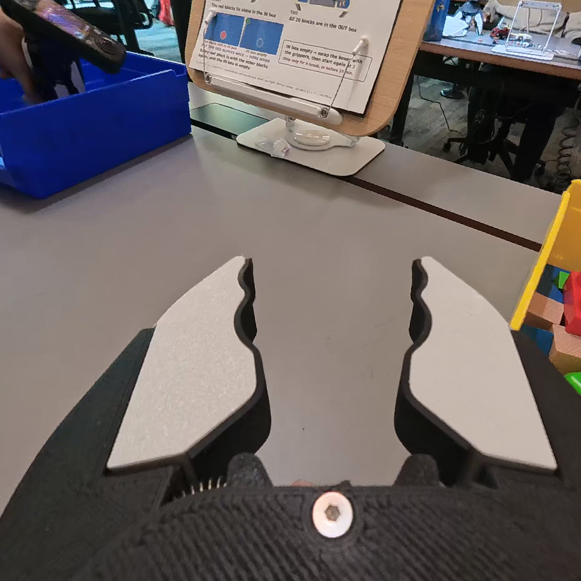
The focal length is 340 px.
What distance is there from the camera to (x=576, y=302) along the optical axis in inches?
9.76

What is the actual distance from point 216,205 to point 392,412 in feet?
1.081

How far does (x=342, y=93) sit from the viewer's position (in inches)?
15.60

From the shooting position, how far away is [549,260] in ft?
1.099

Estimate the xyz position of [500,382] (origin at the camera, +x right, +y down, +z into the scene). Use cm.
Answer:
(4.7, 2.0, 7.1)

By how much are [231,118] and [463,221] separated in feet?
1.575

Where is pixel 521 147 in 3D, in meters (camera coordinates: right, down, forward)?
(1.200, -0.745, 1.597)

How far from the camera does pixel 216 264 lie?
0.367 meters

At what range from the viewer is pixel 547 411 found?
64 mm

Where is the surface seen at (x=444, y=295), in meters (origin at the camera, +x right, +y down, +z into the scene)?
(0.047, 0.001, 0.098)

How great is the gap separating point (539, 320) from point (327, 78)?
0.358 m

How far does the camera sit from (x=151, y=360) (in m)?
0.086

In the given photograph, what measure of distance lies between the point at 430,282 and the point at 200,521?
8.5 cm

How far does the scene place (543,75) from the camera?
3.884 feet

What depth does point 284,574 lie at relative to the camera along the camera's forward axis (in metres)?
0.046

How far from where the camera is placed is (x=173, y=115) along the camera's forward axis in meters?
0.556

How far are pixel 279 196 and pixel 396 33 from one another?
23.2 centimetres
